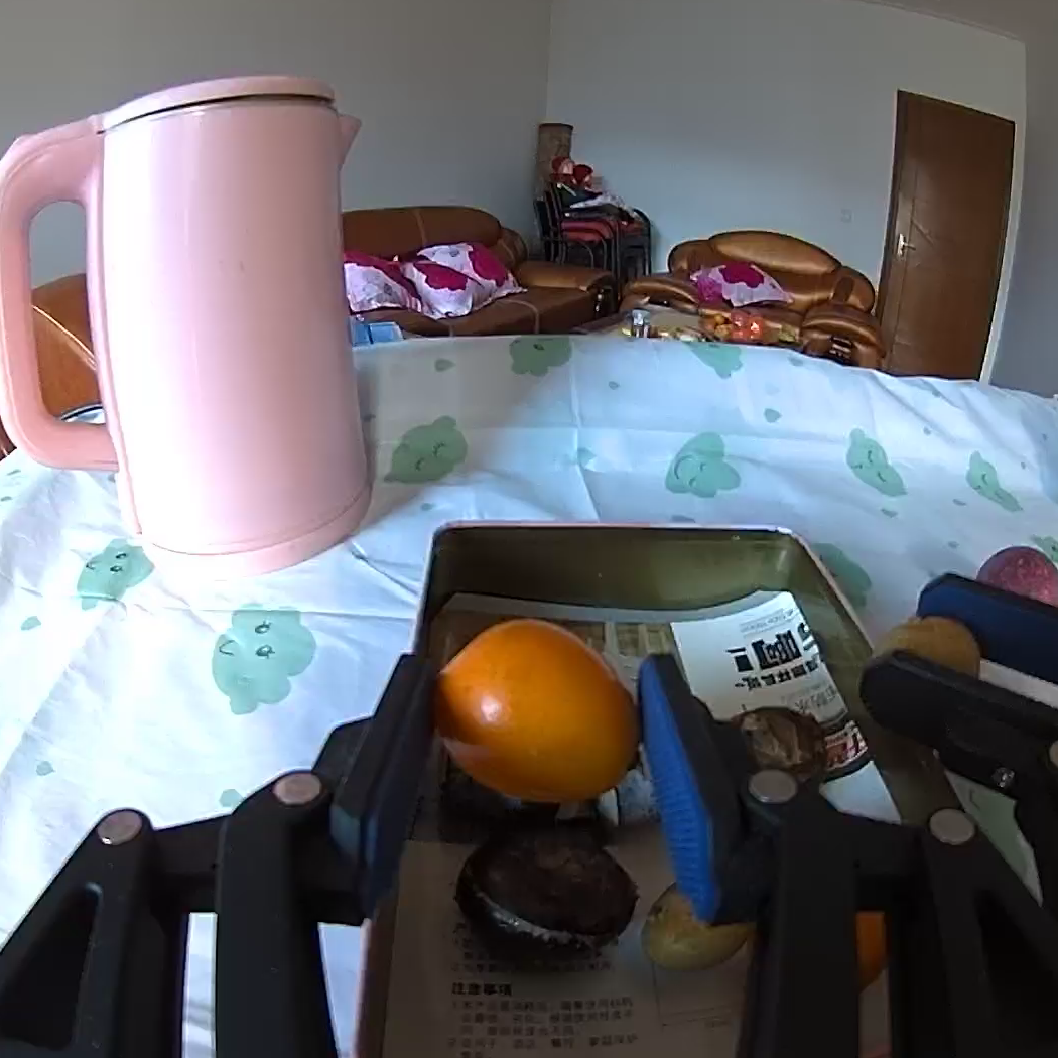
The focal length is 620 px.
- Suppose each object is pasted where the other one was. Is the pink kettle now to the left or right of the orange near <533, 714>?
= right
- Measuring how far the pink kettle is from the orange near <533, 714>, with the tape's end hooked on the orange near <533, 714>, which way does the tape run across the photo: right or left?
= left
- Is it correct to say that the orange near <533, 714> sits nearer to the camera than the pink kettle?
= yes
